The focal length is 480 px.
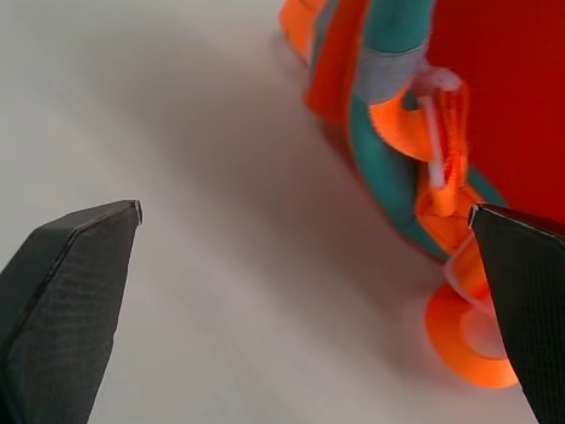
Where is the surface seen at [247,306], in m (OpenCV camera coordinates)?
(-0.013, 0.037, 0.187)

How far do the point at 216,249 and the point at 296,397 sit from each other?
0.065 m

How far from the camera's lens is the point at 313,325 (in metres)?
0.189

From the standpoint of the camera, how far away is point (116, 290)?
0.091m

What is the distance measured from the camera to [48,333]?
0.063 metres

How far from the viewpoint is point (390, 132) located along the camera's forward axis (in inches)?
6.46

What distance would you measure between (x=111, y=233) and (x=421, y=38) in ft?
0.347

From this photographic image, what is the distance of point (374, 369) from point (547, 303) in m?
0.116

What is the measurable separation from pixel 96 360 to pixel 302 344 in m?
0.113

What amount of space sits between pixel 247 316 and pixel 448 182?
89 mm

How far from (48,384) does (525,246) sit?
7.6 cm

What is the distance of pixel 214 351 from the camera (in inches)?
6.75

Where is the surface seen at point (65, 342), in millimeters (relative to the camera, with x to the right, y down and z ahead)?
(-31, 18, 67)

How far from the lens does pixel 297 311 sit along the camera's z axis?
0.191 m

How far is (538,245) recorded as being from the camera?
77 mm

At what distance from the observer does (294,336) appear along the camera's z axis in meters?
0.184

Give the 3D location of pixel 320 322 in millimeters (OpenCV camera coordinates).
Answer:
(15, 43, 190)

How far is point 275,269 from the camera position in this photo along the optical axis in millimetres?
200
